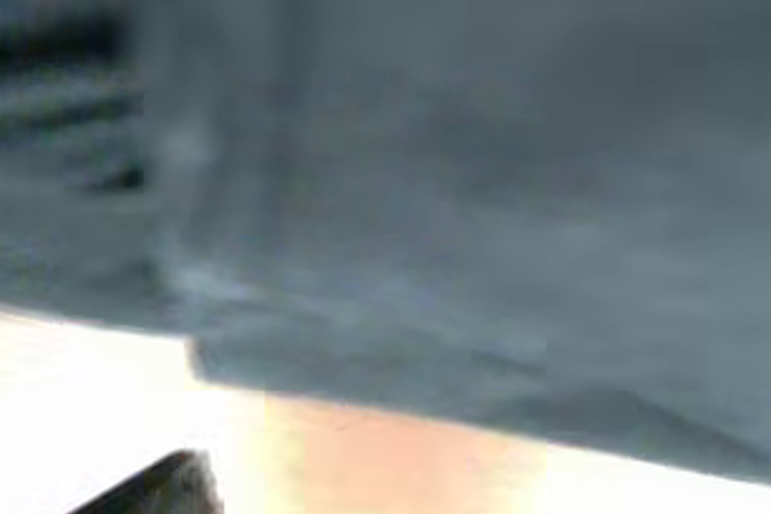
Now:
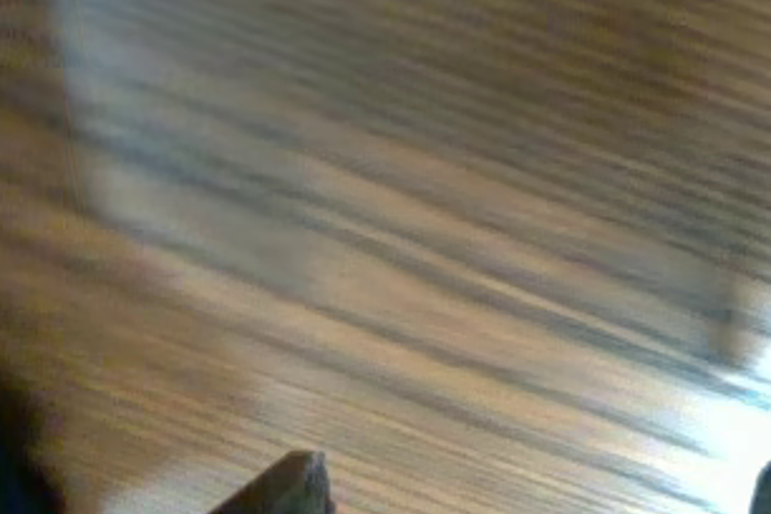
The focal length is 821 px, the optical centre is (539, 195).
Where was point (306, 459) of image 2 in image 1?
on the gripper
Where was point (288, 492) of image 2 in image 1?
on the gripper
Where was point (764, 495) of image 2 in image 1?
on the gripper
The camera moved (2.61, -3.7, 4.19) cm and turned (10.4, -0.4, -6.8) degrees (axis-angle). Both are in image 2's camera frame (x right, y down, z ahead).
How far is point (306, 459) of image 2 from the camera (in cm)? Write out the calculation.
In image 1: it moves with the camera, so can't triangulate
Estimated depth: about 8.9 cm
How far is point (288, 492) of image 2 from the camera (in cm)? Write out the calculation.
In image 1: it moves with the camera, so can't triangulate
Estimated depth: about 8.1 cm
